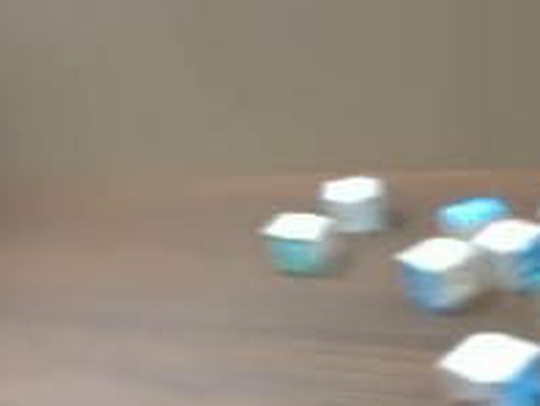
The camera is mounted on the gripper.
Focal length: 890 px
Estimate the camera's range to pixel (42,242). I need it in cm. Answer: About 78.6 centimetres.
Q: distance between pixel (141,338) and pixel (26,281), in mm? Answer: About 175 millimetres.
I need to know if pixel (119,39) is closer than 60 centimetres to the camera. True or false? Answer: False.
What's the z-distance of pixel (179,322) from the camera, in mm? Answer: About 591 millimetres.
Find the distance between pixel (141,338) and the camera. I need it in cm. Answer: About 58.6 centimetres.
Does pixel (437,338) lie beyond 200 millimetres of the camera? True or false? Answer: True.
